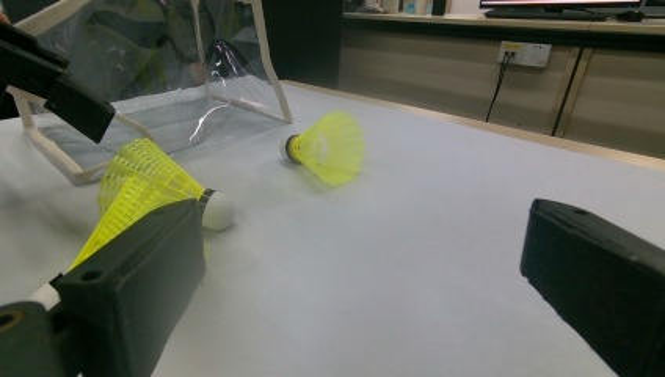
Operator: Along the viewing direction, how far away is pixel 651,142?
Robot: 114.2cm
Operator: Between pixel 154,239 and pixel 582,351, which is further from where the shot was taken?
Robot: Pixel 582,351
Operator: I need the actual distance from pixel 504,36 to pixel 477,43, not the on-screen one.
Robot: 10.2cm
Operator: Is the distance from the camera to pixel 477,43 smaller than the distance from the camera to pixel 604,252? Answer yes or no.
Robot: No
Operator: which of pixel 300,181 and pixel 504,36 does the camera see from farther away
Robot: Pixel 504,36
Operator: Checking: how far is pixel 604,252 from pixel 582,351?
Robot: 13.8cm
